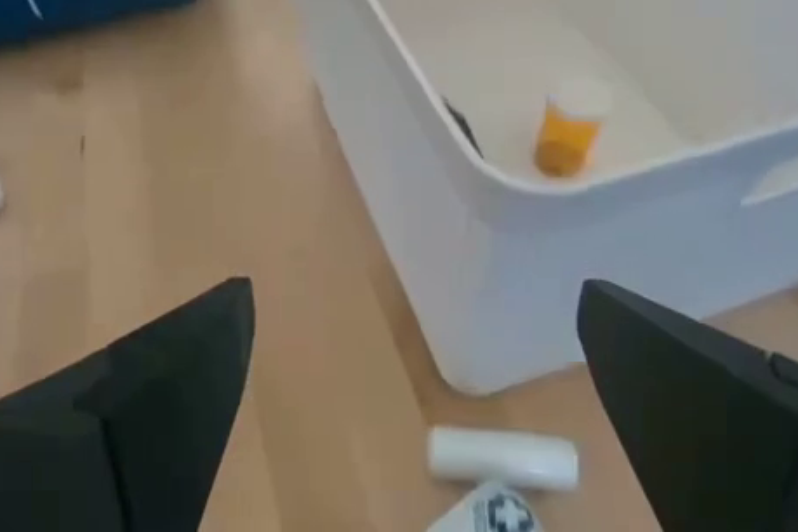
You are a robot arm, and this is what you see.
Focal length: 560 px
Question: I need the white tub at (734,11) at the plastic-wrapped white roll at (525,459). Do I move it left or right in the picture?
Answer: left

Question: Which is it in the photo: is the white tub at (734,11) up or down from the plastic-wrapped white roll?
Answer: up

